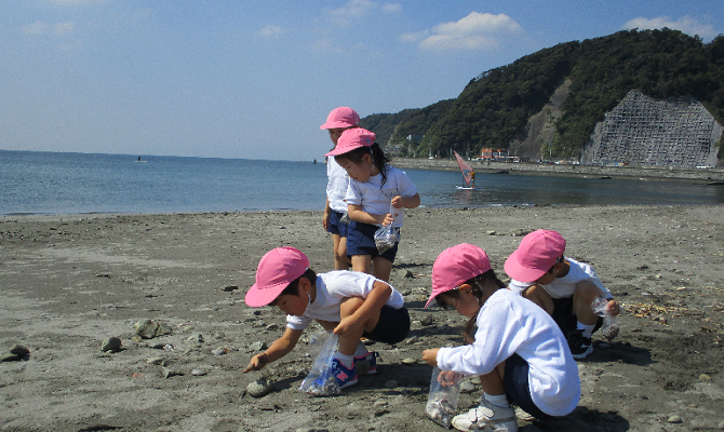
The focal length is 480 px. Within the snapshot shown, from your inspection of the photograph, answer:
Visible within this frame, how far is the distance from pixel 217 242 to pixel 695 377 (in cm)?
806

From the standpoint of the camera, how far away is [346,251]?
4242 mm

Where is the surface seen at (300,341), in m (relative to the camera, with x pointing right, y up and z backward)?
(-0.49, -1.00, -3.80)

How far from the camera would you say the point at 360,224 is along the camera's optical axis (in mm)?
3887

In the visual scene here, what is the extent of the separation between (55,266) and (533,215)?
43.5 feet

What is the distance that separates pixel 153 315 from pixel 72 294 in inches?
57.5

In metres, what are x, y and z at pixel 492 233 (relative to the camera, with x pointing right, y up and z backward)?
(2.86, -0.39, -10.50)

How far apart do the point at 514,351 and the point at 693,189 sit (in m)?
51.5

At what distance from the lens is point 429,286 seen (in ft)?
18.3

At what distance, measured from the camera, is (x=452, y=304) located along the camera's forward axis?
90.8 inches

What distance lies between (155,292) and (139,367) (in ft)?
7.66

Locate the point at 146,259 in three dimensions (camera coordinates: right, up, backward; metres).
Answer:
(-3.38, -0.69, -7.47)

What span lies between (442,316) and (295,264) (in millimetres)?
2168

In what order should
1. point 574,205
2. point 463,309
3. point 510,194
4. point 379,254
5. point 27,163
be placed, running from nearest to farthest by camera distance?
point 463,309, point 379,254, point 574,205, point 510,194, point 27,163

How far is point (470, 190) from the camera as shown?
114 ft

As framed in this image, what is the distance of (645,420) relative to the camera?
8.06ft

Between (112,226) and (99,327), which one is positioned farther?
(112,226)

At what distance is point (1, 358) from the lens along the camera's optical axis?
3307 mm

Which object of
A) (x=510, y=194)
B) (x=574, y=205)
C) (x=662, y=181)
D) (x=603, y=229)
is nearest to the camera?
(x=603, y=229)

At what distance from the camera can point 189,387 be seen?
2945mm

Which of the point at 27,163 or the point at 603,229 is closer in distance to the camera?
the point at 603,229

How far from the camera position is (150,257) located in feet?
25.1

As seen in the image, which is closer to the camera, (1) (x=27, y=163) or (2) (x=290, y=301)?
(2) (x=290, y=301)
